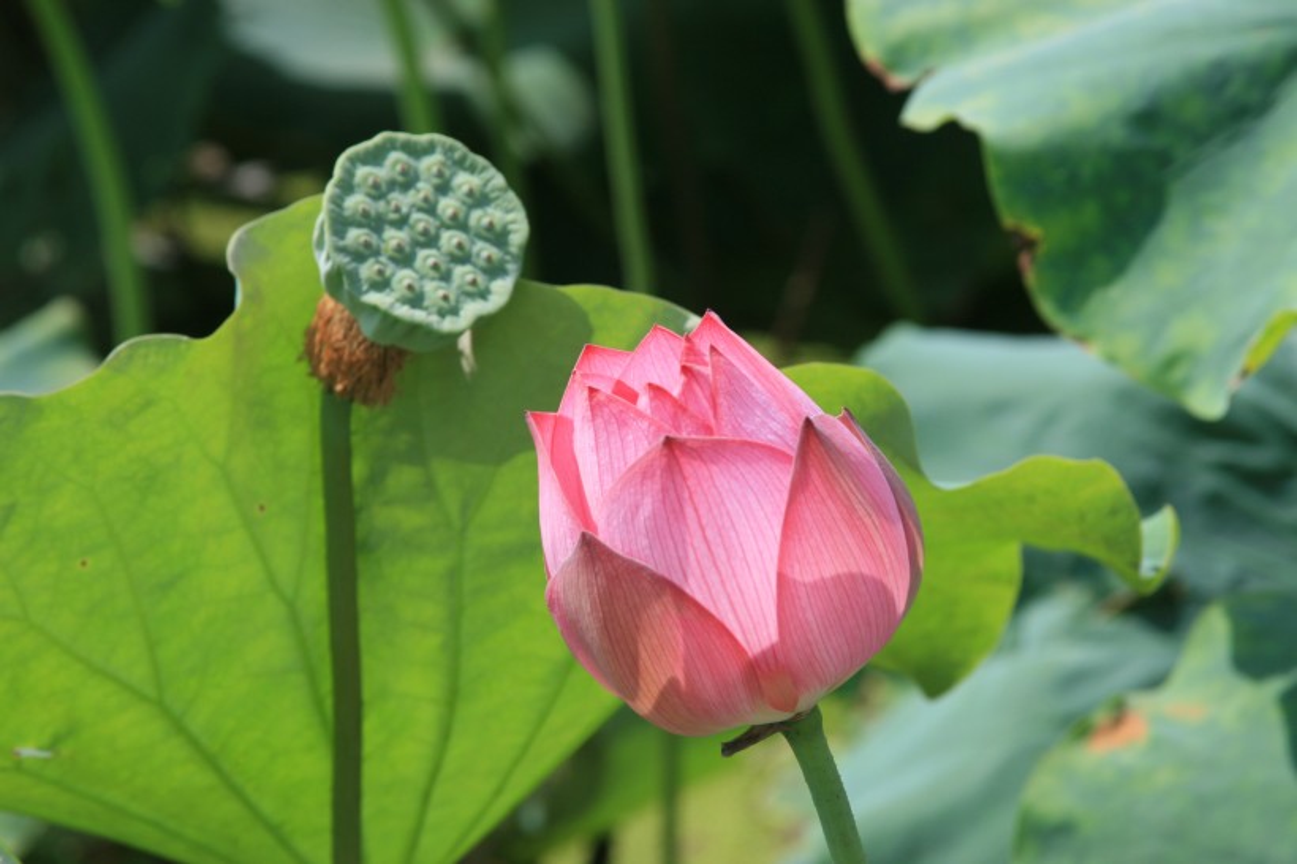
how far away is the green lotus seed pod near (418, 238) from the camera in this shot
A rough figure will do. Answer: 92 cm
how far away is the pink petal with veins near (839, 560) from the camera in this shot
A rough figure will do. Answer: 76 cm
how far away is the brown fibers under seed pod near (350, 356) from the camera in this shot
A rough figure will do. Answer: 95 cm
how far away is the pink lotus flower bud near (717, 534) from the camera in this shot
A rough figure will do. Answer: 76 cm
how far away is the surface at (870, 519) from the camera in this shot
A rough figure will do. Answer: 76 cm
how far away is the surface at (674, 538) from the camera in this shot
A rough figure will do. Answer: 76 cm
